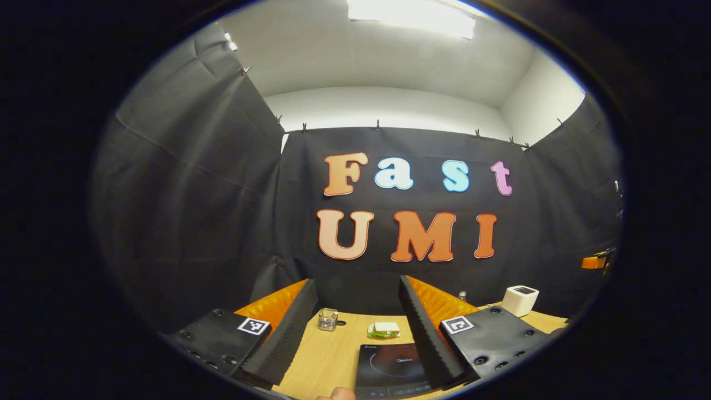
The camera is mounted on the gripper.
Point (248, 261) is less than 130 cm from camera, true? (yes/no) Yes.
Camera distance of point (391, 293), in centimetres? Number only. 85.4
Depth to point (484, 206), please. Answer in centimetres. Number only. 85.5
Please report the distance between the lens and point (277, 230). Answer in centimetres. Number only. 110.9
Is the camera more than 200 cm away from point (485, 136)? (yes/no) No.
